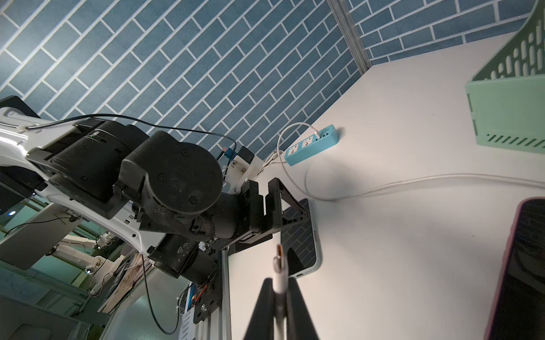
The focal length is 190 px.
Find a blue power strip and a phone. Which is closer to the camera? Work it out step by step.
Blue power strip: pixel (313, 145), depth ≈ 50.5 cm
Phone: pixel (299, 236), depth ≈ 33.6 cm
Comparison: 33.6 < 50.5
Closer to the camera: phone
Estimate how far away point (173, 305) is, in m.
0.475
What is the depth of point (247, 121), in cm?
67.3
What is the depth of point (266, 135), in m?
0.706
